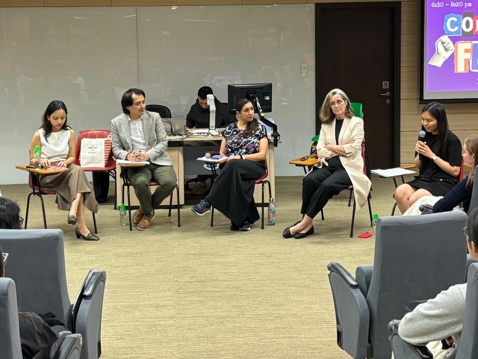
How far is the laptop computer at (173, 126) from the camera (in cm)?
728.1
